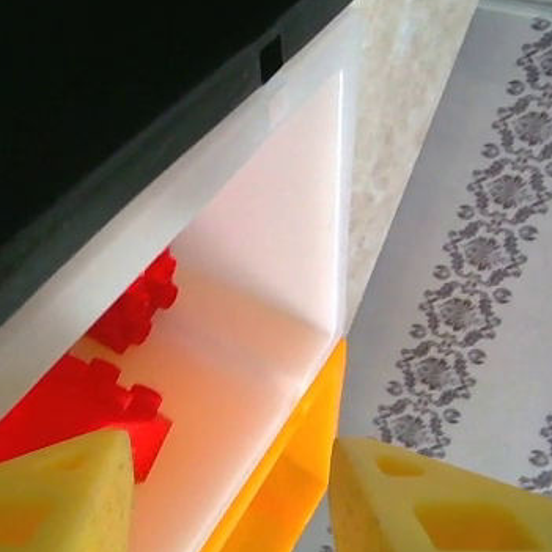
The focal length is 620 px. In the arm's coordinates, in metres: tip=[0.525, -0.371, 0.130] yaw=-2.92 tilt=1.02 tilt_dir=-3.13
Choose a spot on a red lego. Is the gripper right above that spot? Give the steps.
Red lego: at (79, 398)
Where the gripper would land: (118, 399)
Gap right in the picture ≈ 0.024 m (measured parallel to the ground, though from here the point appears left of the landing spot)
Gap up in the picture ≈ -0.053 m
Picture right, in the arm's axes = (cos(yaw), sin(yaw)) = (cos(-2.92), sin(-2.92)) = (-0.976, -0.220)
Picture up, in the arm's axes = (-sin(yaw), cos(yaw)) = (0.220, -0.976)
Move = gap right × picture right + gap up × picture up = 0.024 × (-0.976, -0.220) + (-0.053) × (0.220, -0.976) = (-0.035, 0.046) m
New position = tip + move = (0.525, -0.371) + (-0.035, 0.046) = (0.490, -0.325) m
Distance to move = √((-0.035)² + 0.046²) = 0.058 m
Lined up (within 0.02 m)? 0.058 ≥ 0.02, so no
